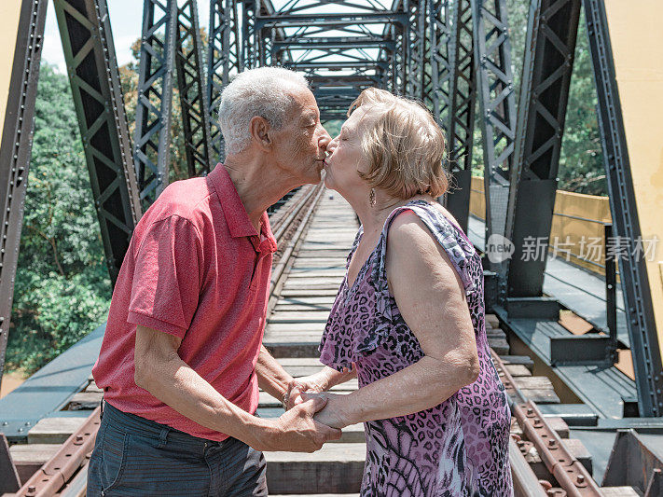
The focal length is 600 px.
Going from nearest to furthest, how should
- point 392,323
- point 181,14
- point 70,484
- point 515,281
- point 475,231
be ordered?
point 392,323 < point 70,484 < point 515,281 < point 181,14 < point 475,231

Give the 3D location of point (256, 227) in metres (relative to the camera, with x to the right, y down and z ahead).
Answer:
(-0.25, -0.07, 1.98)

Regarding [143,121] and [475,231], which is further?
[475,231]

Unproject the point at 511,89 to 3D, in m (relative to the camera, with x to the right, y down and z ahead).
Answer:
(2.22, -1.97, 7.51)

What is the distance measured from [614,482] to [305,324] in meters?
3.61

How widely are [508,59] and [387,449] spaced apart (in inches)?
272

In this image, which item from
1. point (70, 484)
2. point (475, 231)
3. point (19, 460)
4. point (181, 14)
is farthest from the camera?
point (475, 231)

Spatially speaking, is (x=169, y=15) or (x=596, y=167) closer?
(x=169, y=15)

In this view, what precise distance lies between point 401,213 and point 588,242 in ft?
39.2

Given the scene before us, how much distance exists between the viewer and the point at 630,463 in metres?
3.29

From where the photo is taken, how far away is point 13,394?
471 cm

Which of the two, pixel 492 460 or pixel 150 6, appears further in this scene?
pixel 150 6

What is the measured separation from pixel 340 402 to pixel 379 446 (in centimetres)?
18

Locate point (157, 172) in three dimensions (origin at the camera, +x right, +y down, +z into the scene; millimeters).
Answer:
(-1918, -841, 6619)

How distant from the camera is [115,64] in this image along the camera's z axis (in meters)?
5.12

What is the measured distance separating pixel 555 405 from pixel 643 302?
40.7 inches

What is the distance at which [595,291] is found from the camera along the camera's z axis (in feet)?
32.2

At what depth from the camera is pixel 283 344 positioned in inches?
218

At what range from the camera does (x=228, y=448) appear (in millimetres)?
1972

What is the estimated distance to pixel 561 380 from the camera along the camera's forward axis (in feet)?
17.1

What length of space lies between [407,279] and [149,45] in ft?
21.4

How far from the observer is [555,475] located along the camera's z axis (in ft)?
10.0

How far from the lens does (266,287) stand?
2102 millimetres
